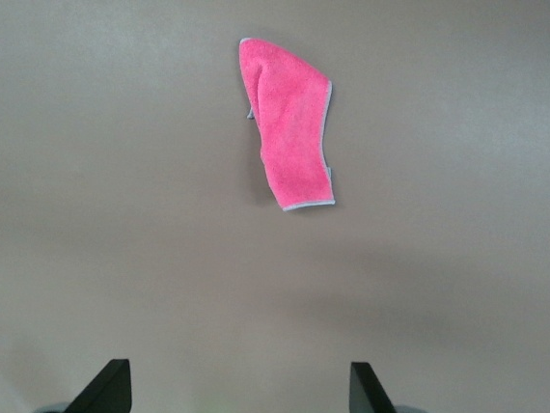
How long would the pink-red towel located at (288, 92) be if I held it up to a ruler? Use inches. about 8.3in
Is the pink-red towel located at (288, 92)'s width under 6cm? no
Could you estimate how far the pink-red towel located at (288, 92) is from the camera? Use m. about 0.489m
